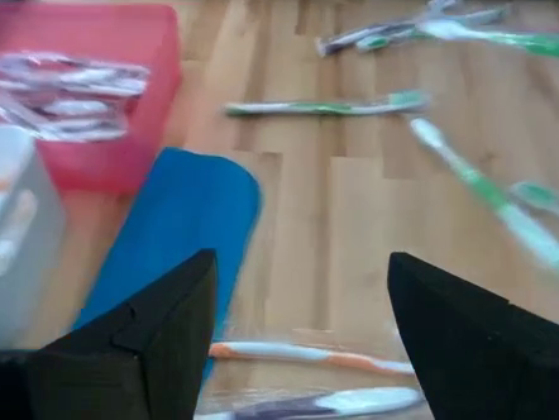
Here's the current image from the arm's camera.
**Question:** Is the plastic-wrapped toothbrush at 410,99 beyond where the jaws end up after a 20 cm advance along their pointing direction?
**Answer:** yes

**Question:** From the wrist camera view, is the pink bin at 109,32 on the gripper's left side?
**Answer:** yes

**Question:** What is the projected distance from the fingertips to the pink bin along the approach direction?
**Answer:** 34.8 cm

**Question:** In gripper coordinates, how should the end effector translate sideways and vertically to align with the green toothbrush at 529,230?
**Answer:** 18.4 cm to the right, then 7.2 cm down

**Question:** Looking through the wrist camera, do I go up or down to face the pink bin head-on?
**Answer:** up

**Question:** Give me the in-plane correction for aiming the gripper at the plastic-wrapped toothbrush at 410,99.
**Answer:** 12.4 cm to the right, then 0.9 cm up

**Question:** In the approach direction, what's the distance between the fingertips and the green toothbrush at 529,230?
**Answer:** 17.9 cm

